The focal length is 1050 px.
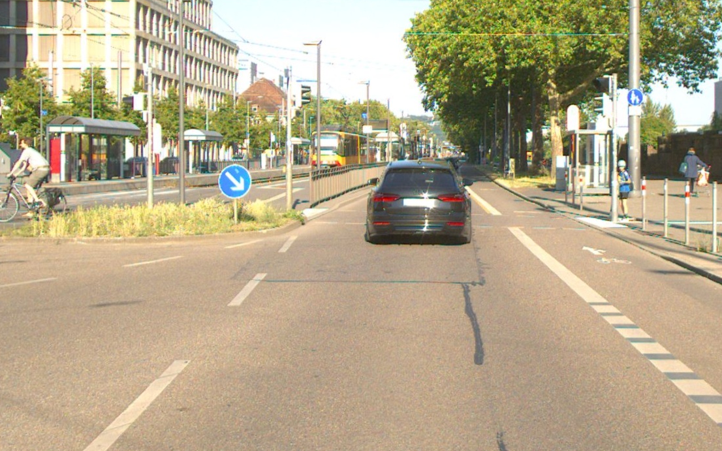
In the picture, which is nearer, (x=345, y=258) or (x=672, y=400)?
(x=672, y=400)

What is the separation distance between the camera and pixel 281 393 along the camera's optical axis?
23.4 ft

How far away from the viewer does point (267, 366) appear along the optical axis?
26.2 ft

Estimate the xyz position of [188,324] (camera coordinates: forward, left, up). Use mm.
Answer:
(10122, 1609, -879)

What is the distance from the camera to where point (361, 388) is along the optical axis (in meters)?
7.23

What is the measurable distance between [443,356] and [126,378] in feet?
7.97

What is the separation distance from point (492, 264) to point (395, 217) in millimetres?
2621

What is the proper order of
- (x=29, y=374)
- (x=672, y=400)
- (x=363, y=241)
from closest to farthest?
(x=672, y=400) → (x=29, y=374) → (x=363, y=241)

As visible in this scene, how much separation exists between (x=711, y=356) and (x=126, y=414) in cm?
461

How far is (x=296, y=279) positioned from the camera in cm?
1346

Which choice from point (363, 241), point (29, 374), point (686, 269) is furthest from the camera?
point (363, 241)

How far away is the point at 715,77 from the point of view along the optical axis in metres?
61.3

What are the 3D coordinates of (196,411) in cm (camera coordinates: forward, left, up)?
(681, 102, -111)

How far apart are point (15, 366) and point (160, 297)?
376cm

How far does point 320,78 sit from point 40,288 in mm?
19908

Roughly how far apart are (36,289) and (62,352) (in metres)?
4.04

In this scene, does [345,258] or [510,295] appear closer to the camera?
[510,295]

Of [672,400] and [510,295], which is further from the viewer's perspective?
[510,295]

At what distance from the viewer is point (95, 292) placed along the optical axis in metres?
12.2

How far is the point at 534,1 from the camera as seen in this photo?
171ft

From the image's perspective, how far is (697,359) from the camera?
8.24m

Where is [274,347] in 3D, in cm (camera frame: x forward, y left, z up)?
(883, 71, -95)

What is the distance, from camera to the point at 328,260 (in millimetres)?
15779
